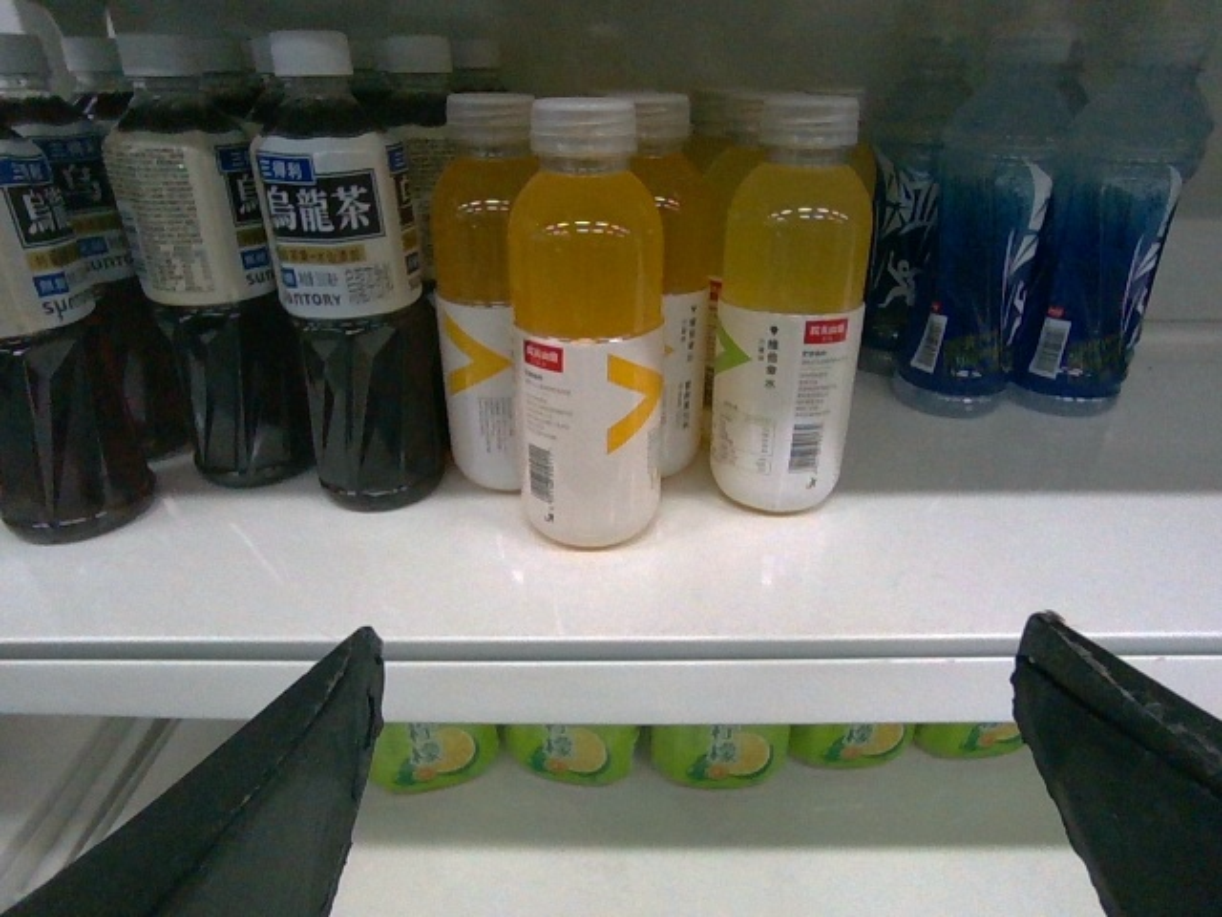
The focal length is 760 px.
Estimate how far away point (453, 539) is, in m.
0.355
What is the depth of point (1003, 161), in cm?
42.5
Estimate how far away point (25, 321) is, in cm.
30.5
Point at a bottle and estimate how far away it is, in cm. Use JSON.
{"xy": [799, 214], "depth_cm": 30.8}
